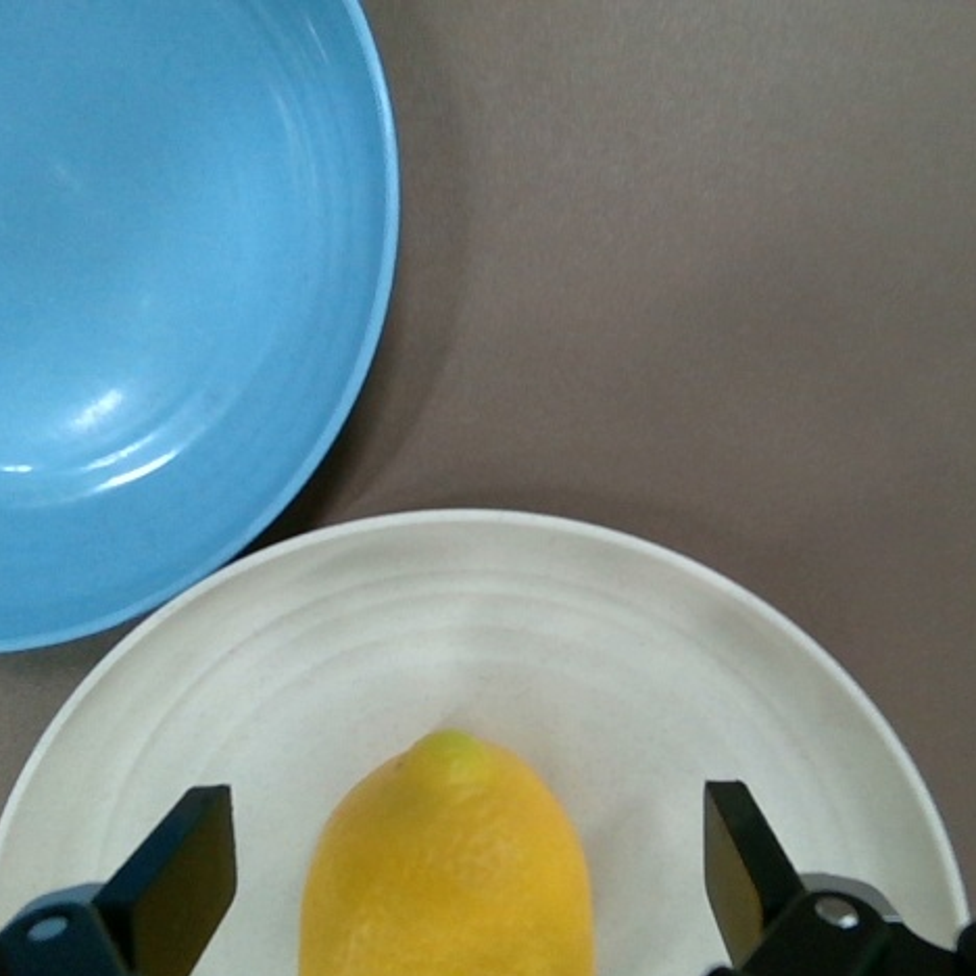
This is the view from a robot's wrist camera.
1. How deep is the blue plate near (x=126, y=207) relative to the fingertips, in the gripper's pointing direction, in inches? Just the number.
1.7
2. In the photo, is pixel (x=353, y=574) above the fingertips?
yes
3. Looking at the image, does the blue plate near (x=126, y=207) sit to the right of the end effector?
no
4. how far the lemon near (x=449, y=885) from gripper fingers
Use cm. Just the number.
2.1
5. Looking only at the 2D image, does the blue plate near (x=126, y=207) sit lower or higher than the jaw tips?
higher
